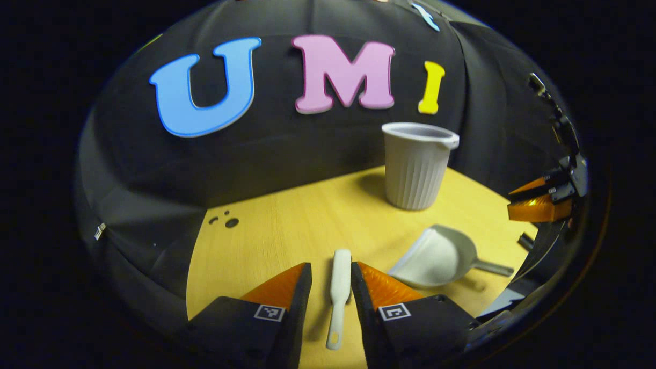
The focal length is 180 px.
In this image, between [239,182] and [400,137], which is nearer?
[400,137]

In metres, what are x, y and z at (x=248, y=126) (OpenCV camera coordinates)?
(-0.225, -0.189, 0.428)

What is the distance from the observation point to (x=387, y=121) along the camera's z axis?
1.852ft

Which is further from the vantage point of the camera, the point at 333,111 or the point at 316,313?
the point at 333,111

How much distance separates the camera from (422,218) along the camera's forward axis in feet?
1.367

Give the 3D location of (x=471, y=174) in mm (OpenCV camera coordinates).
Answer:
(801, -67, 710)

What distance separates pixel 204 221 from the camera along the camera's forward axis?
18.99 inches

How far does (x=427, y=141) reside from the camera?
0.324 meters

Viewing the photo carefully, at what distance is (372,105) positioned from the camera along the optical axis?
50.8 cm

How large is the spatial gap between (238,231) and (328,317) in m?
0.367

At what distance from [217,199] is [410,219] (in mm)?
640

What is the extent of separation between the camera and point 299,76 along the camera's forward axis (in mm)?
389

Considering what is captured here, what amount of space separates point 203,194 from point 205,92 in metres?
0.388

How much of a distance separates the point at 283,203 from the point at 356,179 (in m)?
0.288

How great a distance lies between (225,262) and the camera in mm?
338

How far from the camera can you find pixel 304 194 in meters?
0.587

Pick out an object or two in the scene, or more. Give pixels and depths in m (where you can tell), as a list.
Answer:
- small white broom (340, 275)
- wooden desktop (304, 227): 0.446 m
- dustpan (436, 257): 0.287 m
